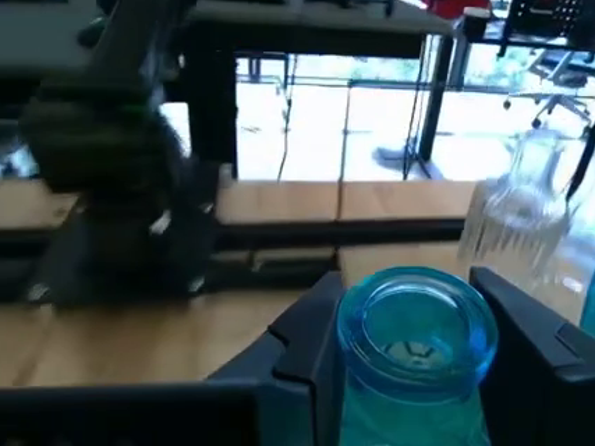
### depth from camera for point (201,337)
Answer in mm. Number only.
346

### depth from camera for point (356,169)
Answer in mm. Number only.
2329

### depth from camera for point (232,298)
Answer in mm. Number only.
379

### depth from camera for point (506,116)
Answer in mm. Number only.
3011

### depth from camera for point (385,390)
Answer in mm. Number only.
78

